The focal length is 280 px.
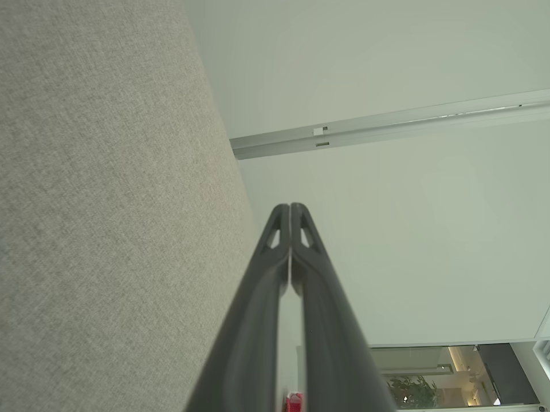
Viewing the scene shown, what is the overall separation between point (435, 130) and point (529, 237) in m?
0.45

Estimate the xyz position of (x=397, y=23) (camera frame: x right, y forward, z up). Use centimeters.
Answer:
(24.9, 53.3, 37.1)

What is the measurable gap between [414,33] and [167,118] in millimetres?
554

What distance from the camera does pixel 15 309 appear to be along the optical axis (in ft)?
0.41

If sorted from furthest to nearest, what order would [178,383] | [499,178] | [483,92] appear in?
1. [499,178]
2. [483,92]
3. [178,383]

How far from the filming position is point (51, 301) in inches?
5.49

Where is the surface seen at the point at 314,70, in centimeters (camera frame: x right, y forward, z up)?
(9.1, 61.0, 30.8)

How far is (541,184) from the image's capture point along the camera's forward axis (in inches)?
26.45

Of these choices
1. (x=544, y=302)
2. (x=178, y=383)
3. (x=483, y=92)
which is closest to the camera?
(x=178, y=383)

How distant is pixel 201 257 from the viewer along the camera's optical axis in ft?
0.90

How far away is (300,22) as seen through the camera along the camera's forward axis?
563mm

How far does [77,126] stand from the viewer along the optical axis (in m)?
0.16

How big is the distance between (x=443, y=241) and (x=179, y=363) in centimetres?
82.9

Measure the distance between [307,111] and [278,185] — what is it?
0.23 metres

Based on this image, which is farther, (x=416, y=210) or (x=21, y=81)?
(x=416, y=210)

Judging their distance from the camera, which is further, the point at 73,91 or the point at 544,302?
the point at 544,302

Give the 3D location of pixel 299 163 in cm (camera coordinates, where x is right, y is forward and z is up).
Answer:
(7.1, 75.9, 11.8)

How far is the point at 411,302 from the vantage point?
986 millimetres

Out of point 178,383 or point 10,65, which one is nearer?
point 10,65

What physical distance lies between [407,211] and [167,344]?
73.6cm

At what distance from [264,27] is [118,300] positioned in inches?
23.78

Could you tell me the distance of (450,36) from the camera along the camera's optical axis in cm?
52.9

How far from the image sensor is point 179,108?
26.3cm
